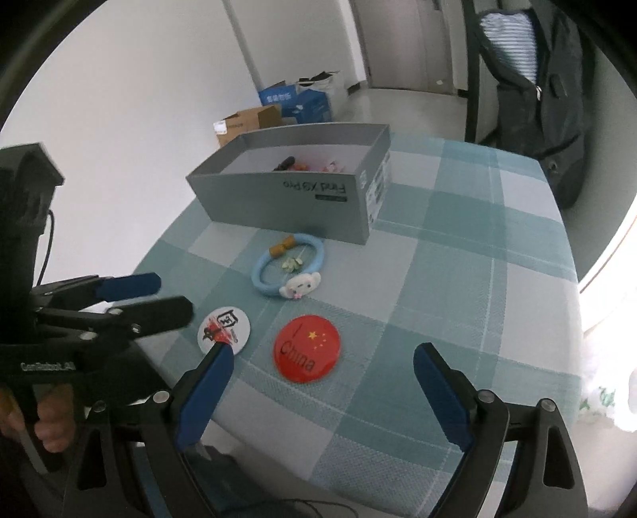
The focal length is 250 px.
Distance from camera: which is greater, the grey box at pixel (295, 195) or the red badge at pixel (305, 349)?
The grey box.
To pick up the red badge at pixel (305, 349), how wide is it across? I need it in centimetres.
4 centimetres.
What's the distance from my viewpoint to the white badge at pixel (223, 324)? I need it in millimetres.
162 millimetres.
